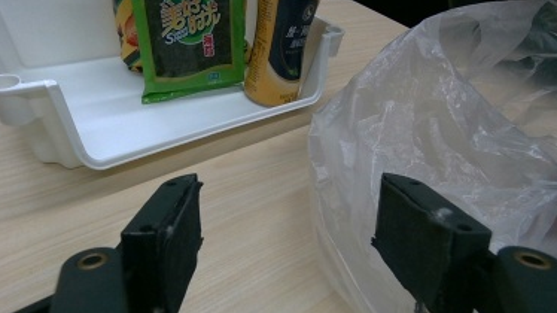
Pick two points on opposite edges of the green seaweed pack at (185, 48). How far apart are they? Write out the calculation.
Actual span: about 9.9 cm
Edges: (140, 48), (242, 48)
Apparent span = 242 - 140 = 102 px
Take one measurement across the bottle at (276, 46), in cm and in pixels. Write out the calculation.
Actual span: about 4.7 cm
Edges: (253, 43), (302, 51)
Apparent span = sqrt((302 - 253)^2 + (51 - 43)^2) = 50 px
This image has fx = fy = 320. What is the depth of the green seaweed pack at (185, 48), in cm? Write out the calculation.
Depth = focal length * actual span / apparent span = 320 * 9.9 / 102 = 31.1 cm
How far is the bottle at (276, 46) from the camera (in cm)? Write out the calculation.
Depth = focal length * actual span / apparent span = 320 * 4.7 / 50 = 30.1 cm
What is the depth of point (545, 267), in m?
0.062
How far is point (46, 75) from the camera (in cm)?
32.9
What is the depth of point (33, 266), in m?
0.191
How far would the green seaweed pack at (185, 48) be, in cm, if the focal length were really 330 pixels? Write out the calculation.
Depth = focal length * actual span / apparent span = 330 * 9.9 / 102 = 32.0 cm
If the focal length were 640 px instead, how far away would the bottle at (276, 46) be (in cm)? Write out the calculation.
Depth = focal length * actual span / apparent span = 640 * 4.7 / 50 = 60.2 cm
